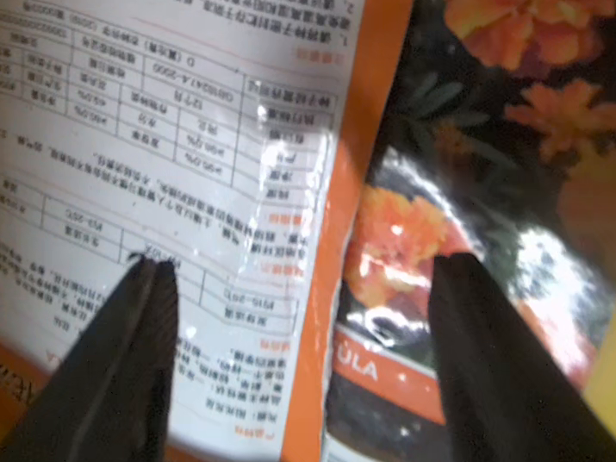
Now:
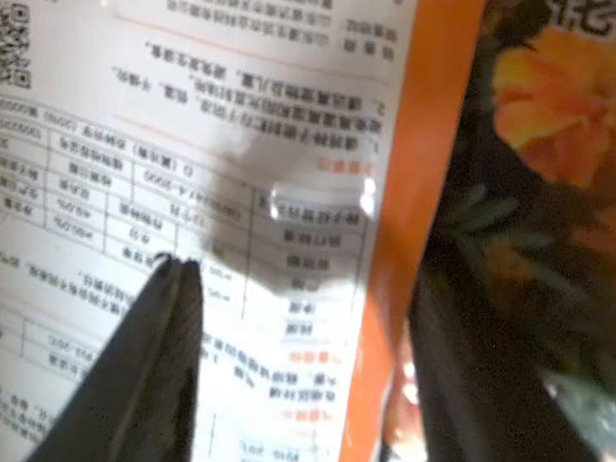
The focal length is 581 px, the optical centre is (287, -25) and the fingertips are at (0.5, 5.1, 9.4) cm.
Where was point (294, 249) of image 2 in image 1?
[275, 125]
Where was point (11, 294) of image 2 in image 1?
[33, 174]
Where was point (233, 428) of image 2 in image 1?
[219, 281]
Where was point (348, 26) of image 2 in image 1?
out of view
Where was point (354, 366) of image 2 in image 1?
[321, 227]
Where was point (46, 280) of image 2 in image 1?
[64, 161]
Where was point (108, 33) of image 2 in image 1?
out of view
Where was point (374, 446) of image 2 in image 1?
[335, 289]
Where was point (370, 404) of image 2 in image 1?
[333, 253]
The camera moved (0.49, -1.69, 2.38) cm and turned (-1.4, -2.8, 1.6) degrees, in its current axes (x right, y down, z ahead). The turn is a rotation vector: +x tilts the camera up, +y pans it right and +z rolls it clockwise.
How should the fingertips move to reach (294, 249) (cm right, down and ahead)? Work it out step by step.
Same point in image 1: (275, 125)
Lens distortion: small
Corrected for the turn = (275, 125) rotated by (1.4, 2.8, -1.6) degrees = (307, 110)
Disparity in y = 110 - 249 = -139 px
Pixels from centre = 110 - (-25) = 135 px
Depth = (focal length · move down - pixels from centre · move ahead) / disparity = (581 · (-1.69) - 135 · 2.38) / (-139) = (-981.89 - 321.3) / (-139) = -1303.19 / (-139) = 9.4 cm
Right of the camera ≈ 0.1 cm
Down from the camera ≈ 4.1 cm
Offset = (right, down, depth) - fingertips = (0.1, 4.1, 9.4) - (0.5, 5.1, 9.4) = (-0.4, -1.0, 0.0) cm
Between the fingers? yes
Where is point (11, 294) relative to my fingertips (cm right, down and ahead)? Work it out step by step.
Same point in image 1: (33, 174)
Lens distortion: small
Corrected for the turn = (33, 174) rotated by (1.4, 2.8, -1.6) degrees = (73, 161)
Disparity in y = 161 - 294 = -133 px
Pixels from centre = 161 - (-25) = 186 px
Depth = (focal length · move down - pixels from centre · move ahead) / disparity = (581 · (-1.69) - 186 · 2.38) / (-133) = (-981.89 - 442.68) / (-133) = -1424.57 / (-133) = 10.7 cm
Right of the camera ≈ -5.1 cm
Down from the camera ≈ 5.5 cm
Offset = (right, down, depth) - fingertips = (-5.1, 5.5, 10.7) - (0.5, 5.1, 9.4) = (-5.6, 0.4, 1.3) cm
Between the fingers? no
